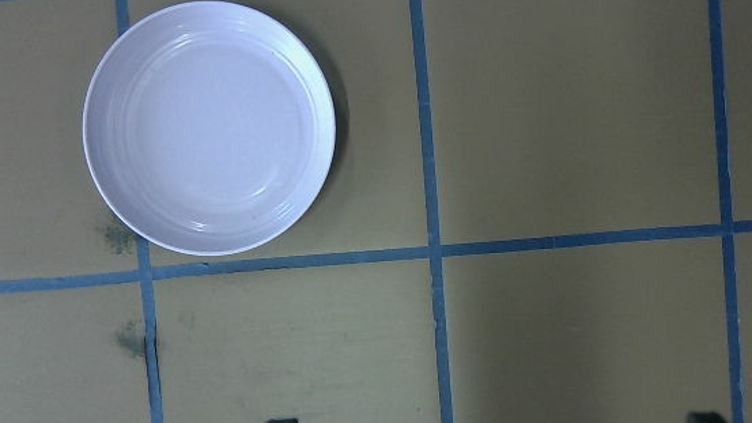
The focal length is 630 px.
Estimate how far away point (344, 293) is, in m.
0.519
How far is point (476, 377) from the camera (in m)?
0.520
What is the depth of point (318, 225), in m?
0.518
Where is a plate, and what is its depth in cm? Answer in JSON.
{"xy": [210, 114], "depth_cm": 51.2}
